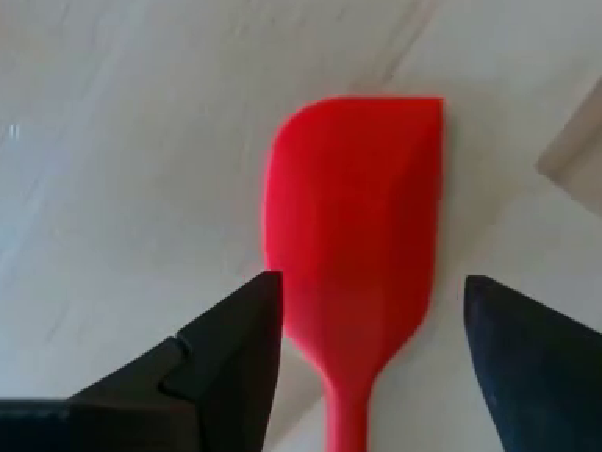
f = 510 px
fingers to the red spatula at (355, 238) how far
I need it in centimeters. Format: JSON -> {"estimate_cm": 1.4}
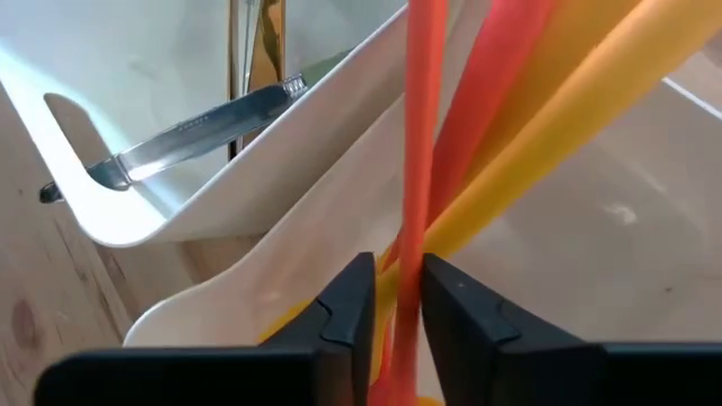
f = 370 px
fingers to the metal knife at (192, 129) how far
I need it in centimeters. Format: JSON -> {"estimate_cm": 11.8}
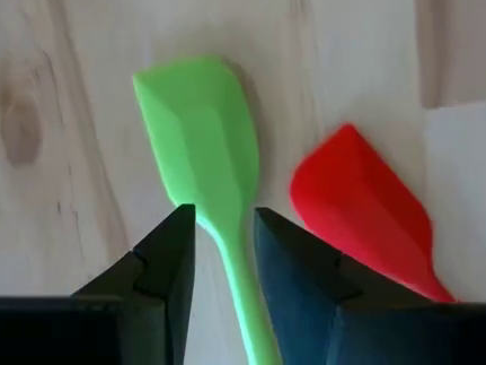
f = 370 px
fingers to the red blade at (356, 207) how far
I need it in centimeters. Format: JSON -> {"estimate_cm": 6.1}
